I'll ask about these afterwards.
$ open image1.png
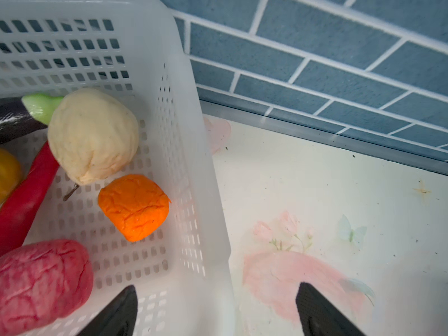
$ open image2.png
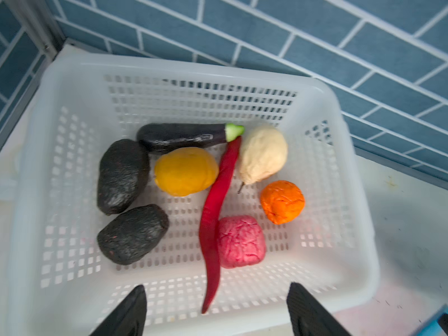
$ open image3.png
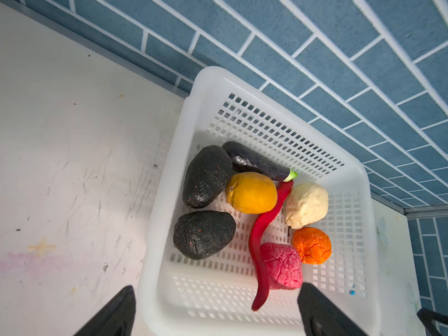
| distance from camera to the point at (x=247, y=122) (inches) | 11.6 |
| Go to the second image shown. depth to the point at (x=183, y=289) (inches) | 8.3 |
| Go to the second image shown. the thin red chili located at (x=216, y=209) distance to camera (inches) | 10.1 |
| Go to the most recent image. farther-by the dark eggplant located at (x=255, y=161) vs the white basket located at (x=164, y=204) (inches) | 5.8 |
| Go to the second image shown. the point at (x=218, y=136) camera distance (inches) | 11.2 |
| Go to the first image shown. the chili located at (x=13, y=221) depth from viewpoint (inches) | 6.1 |
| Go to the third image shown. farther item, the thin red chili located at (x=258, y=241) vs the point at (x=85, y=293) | thin red chili located at (x=258, y=241) |
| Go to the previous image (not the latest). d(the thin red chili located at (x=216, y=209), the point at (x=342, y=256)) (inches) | 6.7 |
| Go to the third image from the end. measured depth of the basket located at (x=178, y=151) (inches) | 6.2 |
